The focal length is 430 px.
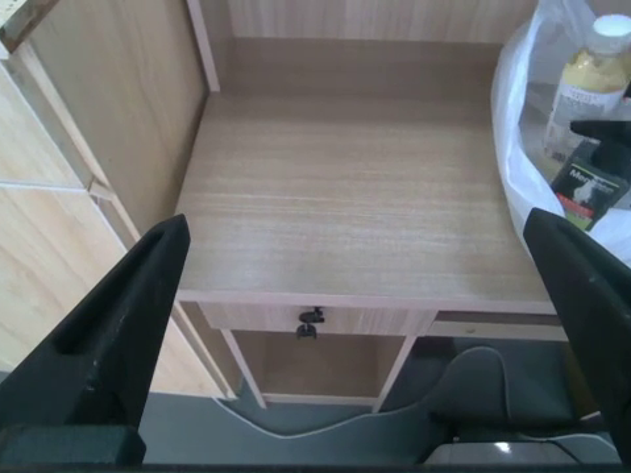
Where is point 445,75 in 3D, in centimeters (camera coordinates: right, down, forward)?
(19.4, -24.0, 66.8)

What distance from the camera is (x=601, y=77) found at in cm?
45.7

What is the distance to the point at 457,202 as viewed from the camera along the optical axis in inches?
20.76

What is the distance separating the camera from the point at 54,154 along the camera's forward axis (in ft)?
1.180

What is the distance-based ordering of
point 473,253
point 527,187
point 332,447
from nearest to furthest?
point 527,187
point 473,253
point 332,447

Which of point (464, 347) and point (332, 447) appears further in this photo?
point (464, 347)

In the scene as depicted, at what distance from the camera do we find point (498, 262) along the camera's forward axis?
1.574ft

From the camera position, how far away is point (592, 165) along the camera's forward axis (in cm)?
43.4

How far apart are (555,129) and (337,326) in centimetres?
35.4

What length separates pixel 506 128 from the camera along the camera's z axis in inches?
17.30

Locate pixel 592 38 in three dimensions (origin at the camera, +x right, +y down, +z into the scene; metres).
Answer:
(0.281, -0.201, 0.454)

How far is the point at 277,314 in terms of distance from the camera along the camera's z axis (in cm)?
51.4

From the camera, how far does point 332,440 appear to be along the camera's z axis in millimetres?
1011

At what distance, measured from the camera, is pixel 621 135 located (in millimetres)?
405

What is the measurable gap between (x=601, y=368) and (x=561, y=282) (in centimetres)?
2.4

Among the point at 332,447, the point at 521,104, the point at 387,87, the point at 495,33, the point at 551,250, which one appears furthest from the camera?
the point at 332,447

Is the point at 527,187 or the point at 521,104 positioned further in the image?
the point at 521,104

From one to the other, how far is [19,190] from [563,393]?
46.56 inches

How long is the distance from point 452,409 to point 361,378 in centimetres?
25.7

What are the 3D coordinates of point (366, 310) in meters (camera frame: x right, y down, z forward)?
(0.058, 0.086, 0.508)

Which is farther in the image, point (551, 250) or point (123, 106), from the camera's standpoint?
point (123, 106)

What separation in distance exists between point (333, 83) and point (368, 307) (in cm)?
35.4

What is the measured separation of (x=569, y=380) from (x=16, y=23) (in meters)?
1.242
